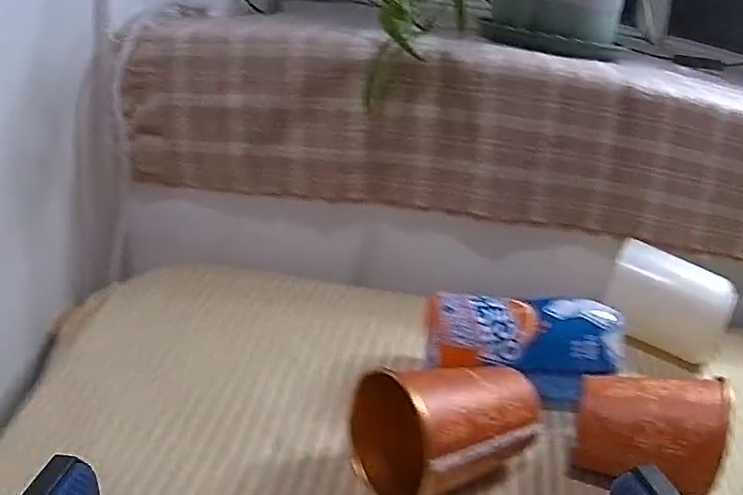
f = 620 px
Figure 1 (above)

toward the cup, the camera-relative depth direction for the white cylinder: closer
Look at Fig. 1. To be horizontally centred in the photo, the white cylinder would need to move left.
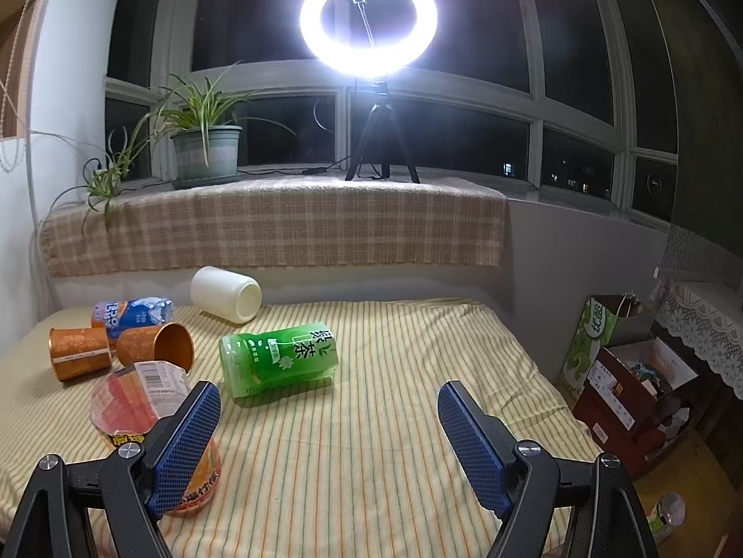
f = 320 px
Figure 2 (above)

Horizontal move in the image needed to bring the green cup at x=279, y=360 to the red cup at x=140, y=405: left.
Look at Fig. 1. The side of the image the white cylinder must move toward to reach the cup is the left.
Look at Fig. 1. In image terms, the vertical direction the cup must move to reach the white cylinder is up.
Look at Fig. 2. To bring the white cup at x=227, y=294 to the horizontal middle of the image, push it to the right.
